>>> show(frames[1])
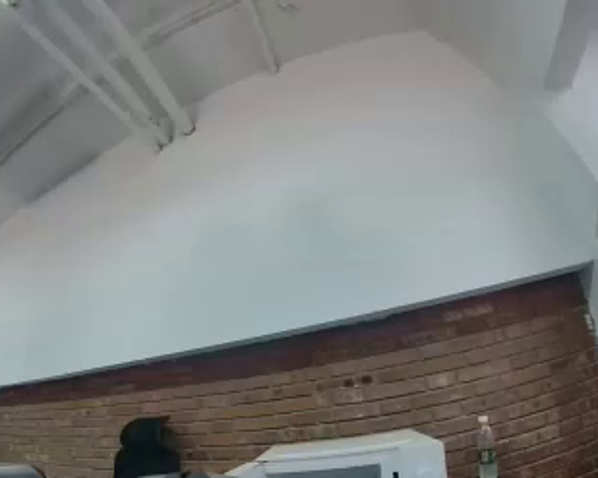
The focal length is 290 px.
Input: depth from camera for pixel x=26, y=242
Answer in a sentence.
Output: Looking through the camera, pixel x=26, y=242 is about 171.9 cm away.
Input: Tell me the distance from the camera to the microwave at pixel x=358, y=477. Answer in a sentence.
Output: The distance between the lens and the microwave at pixel x=358, y=477 is 70.4 cm.
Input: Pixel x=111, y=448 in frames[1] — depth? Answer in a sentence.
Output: Measured from the camera, pixel x=111, y=448 in frames[1] is 100.3 cm away.
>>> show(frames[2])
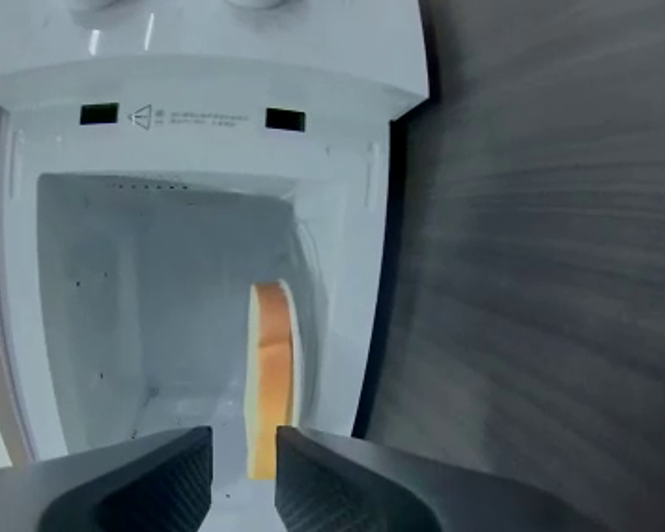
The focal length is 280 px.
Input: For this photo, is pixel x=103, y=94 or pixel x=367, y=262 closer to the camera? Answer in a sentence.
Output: The nearer to the camera, of pixel x=103, y=94 and pixel x=367, y=262, is pixel x=103, y=94.
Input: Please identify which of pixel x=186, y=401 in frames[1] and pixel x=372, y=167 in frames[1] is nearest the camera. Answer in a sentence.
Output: Comparing how far pixel x=186, y=401 in frames[1] and pixel x=372, y=167 in frames[1] are from the camera, the nearer is pixel x=186, y=401 in frames[1].
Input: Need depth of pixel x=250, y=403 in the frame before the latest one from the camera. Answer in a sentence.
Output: Pixel x=250, y=403 in the frame before the latest one sits 108.4 cm from the camera.
